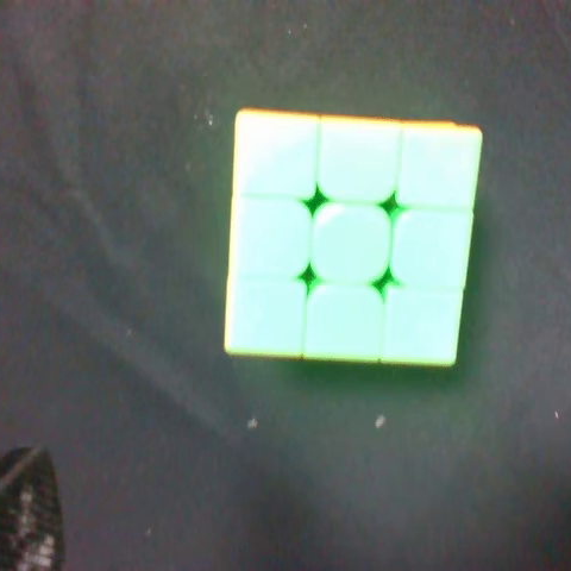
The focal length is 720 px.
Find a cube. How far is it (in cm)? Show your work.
Position in the image: (352, 208)
Edge pixels: (343, 360), (359, 118)
Span in the image = sqrt((359 - 343)**2 + (360 - 118)**2) = 243 px
Physical span ~ 5.7 cm
Depth = focal length * physical span / span in the image = 720 * 5.7 / 243 = 16.9 cm
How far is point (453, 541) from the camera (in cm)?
24.4
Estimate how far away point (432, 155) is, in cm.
16.8
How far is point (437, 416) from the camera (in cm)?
23.6
